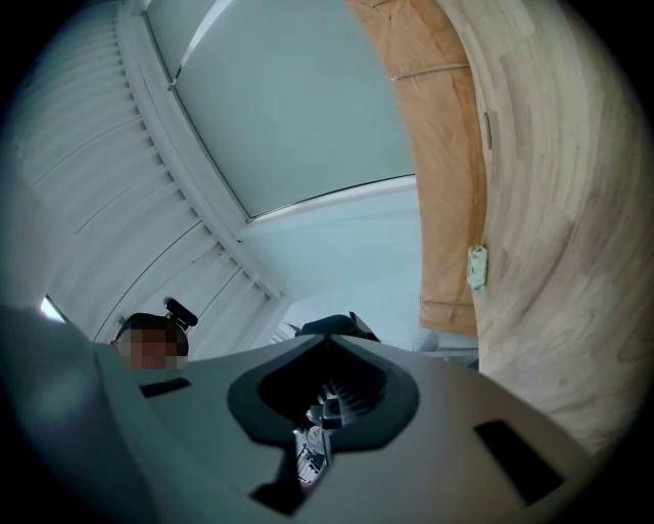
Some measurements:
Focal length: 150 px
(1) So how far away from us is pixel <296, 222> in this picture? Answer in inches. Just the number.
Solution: 40.0
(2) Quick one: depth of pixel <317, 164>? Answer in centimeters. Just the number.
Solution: 83.3
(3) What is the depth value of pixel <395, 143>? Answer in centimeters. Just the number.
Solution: 58.9
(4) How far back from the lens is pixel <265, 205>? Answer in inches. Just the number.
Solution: 50.4
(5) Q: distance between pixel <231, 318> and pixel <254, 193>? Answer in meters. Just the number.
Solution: 1.469
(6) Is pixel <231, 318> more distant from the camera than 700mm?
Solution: Yes.
